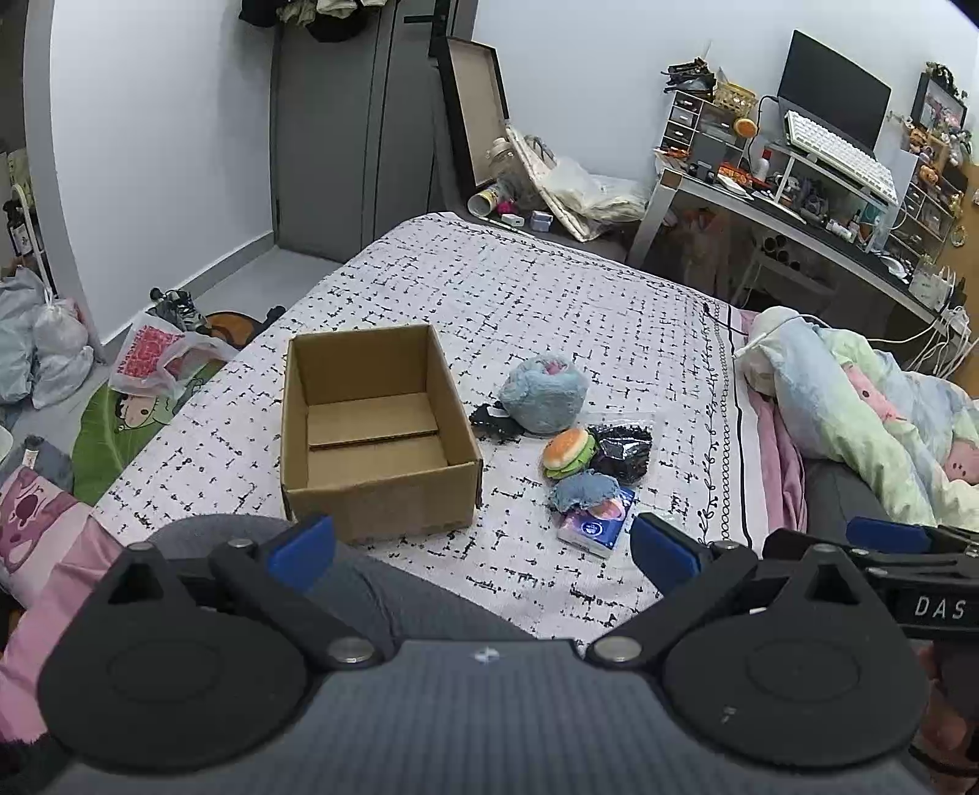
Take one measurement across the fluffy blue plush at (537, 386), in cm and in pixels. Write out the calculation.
Physical size ≈ 8.3 cm
Edge pixels: (517, 366), (573, 421)
Size in pixels = √((573 − 517)² + (421 − 366)²) = 78 px
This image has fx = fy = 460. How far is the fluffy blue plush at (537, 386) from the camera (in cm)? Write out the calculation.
Distance from the camera = focal length × physical size / size in pixels = 460 × 8.3 / 78 = 48.9 cm
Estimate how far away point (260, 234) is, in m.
1.574
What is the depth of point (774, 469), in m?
0.498
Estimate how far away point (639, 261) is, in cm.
102.6
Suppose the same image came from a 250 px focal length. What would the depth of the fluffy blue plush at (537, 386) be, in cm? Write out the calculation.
Distance from the camera = focal length × physical size / size in pixels = 250 × 8.3 / 78 = 26.6 cm
